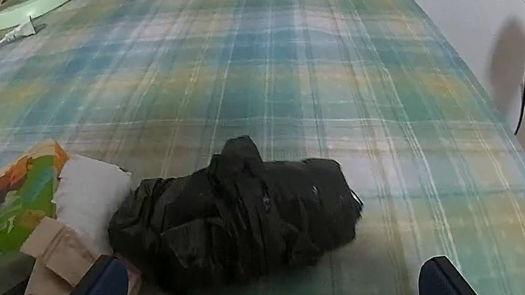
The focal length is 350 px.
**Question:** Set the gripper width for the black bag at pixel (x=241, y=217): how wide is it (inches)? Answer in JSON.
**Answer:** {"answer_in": 1.9}

